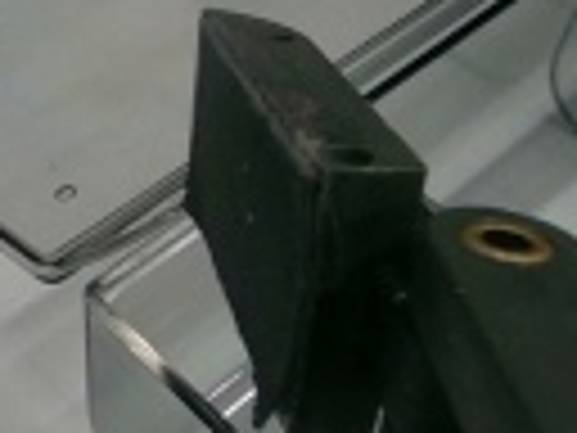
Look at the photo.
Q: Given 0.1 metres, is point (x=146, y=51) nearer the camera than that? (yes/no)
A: no
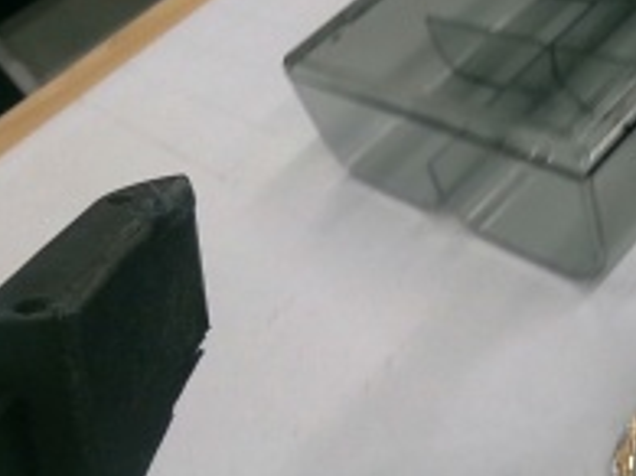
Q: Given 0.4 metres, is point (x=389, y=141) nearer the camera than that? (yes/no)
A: yes
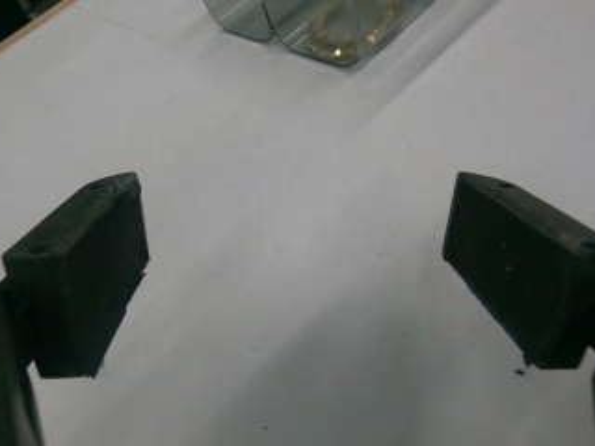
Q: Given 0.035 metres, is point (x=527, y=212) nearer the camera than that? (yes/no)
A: no
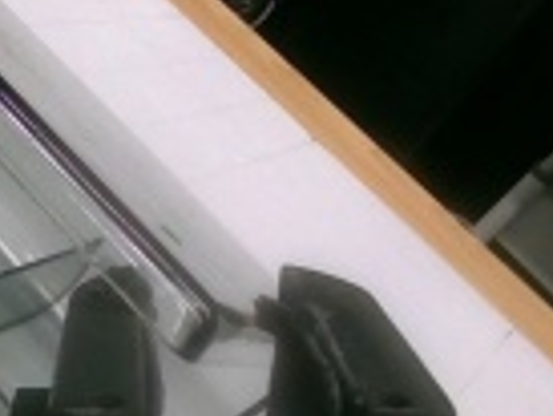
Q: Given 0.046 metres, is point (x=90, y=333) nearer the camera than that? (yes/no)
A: no
